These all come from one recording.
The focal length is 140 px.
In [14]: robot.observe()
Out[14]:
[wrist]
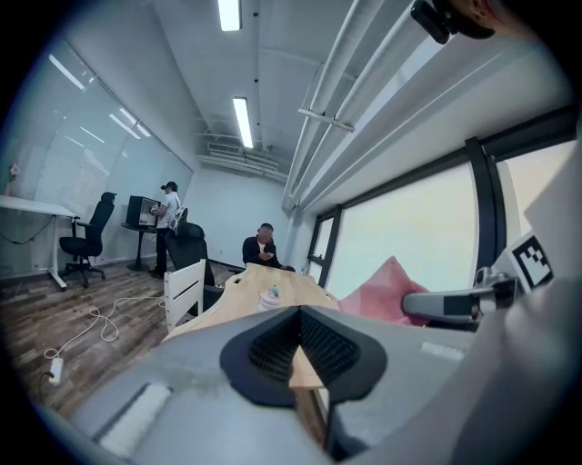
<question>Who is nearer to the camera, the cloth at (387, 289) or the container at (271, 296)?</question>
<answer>the cloth</answer>
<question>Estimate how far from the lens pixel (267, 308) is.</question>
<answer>0.35 metres</answer>
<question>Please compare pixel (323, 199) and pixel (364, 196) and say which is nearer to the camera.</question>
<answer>pixel (364, 196)</answer>
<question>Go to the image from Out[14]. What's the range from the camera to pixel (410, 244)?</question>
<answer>0.80 metres</answer>
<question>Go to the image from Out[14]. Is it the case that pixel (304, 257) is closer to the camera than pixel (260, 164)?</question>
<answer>yes</answer>
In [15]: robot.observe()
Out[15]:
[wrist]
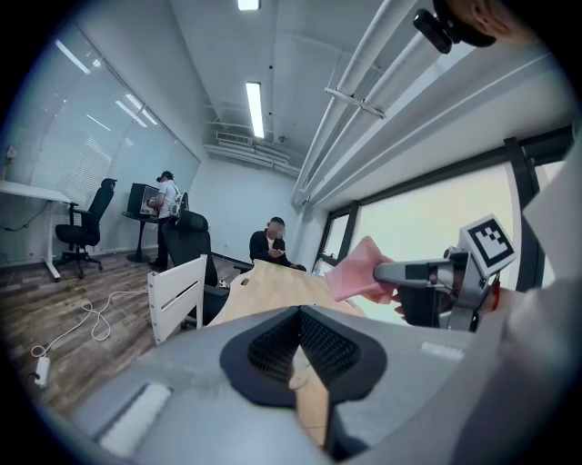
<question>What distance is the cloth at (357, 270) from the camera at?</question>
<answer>0.20 metres</answer>
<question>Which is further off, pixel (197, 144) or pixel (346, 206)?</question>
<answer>pixel (197, 144)</answer>
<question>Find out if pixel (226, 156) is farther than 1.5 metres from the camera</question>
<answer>yes</answer>
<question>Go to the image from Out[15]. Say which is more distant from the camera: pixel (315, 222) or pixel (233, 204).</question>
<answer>pixel (233, 204)</answer>
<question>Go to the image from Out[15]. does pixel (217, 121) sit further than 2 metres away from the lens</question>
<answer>yes</answer>
